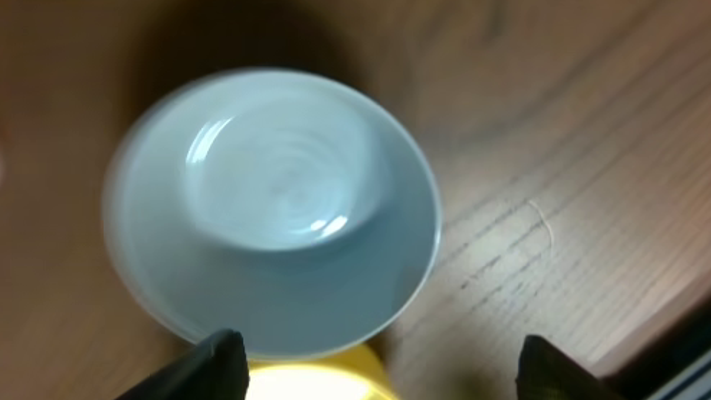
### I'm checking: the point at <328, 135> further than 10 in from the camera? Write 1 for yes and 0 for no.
0

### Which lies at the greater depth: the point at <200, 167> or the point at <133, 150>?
The point at <200, 167>, I'd say.

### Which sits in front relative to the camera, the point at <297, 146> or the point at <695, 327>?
The closer one is the point at <297, 146>.

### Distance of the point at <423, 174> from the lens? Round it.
8 in or so.

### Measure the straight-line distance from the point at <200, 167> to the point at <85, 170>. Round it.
My estimate is 2 in.

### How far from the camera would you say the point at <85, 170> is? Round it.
Roughly 8 in.

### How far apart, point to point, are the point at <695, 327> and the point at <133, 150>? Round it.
Around 12 in, point to point.

